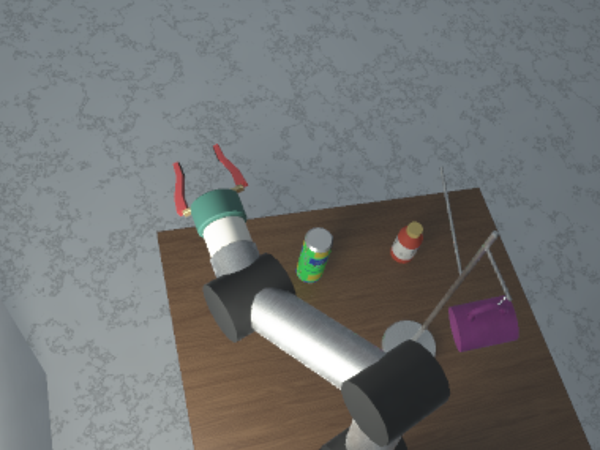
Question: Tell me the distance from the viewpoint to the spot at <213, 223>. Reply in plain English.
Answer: The spot at <213, 223> lies at roughly 0.94 metres from the camera.

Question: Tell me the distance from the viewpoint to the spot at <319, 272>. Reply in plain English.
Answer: The spot at <319, 272> lies at roughly 1.28 metres from the camera.

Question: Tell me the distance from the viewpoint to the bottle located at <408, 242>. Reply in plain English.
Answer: The bottle located at <408, 242> lies at roughly 1.31 metres from the camera.

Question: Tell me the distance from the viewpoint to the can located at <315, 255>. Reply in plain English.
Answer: The can located at <315, 255> lies at roughly 1.22 metres from the camera.

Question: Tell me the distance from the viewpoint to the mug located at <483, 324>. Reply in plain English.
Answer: The mug located at <483, 324> lies at roughly 0.93 metres from the camera.

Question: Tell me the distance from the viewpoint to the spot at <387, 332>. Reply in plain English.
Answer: The spot at <387, 332> lies at roughly 1.27 metres from the camera.

